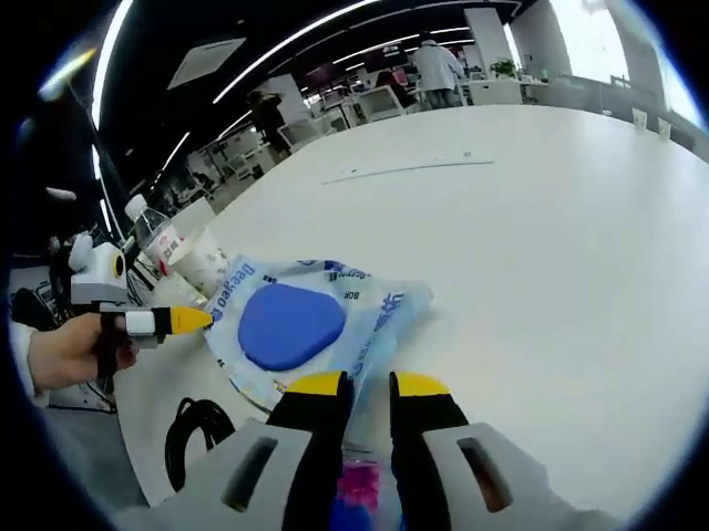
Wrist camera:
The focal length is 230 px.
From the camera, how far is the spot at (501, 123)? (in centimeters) Its depth is about 39.0 centimeters.
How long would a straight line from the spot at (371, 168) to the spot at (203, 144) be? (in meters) That's roughly 5.966 meters.
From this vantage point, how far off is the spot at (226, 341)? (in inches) About 7.1 inches.
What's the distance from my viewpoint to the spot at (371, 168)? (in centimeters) The depth is 37.8 centimeters.
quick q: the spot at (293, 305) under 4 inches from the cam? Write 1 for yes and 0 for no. 0
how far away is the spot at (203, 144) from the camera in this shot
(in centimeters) 397.1 centimeters.
